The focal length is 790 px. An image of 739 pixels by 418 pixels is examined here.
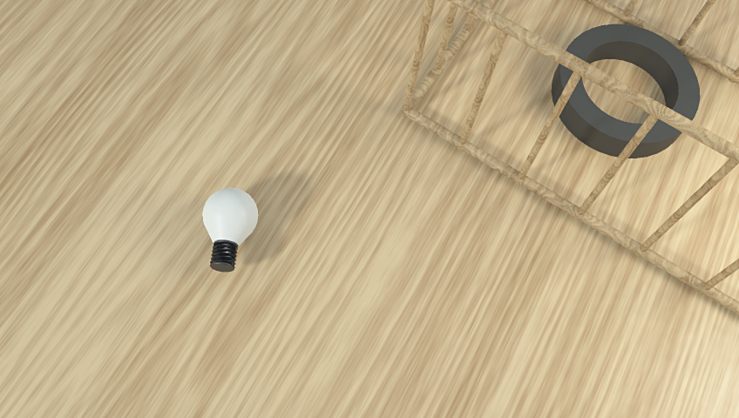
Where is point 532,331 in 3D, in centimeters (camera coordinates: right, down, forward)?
(11.2, 8.4, 53.9)

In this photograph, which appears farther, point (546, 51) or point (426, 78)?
point (426, 78)

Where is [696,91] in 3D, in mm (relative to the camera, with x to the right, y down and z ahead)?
(253, -91, 607)

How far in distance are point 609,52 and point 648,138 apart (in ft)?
0.297

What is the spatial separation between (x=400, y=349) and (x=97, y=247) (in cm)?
21.9

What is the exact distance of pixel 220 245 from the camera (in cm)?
52.0

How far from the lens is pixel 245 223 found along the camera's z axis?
1.720 ft

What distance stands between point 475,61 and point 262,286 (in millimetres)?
251

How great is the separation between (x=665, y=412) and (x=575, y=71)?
23.8 cm

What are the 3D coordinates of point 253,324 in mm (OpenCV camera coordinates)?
(-78, 77, 525)

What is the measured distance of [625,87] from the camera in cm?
44.8

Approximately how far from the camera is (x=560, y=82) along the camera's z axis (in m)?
0.602

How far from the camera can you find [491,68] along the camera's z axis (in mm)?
499

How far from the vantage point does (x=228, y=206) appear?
52.0cm

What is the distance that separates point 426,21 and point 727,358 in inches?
12.16

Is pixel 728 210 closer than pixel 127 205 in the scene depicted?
No

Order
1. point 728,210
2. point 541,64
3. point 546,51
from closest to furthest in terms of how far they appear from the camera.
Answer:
point 546,51 < point 728,210 < point 541,64

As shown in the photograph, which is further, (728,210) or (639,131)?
(728,210)

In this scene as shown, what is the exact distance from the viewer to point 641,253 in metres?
0.562

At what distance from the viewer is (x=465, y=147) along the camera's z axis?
0.587 m

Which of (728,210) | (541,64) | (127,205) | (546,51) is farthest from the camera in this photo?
(541,64)

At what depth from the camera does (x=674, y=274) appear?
559 millimetres

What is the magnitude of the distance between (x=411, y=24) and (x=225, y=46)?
5.97 inches
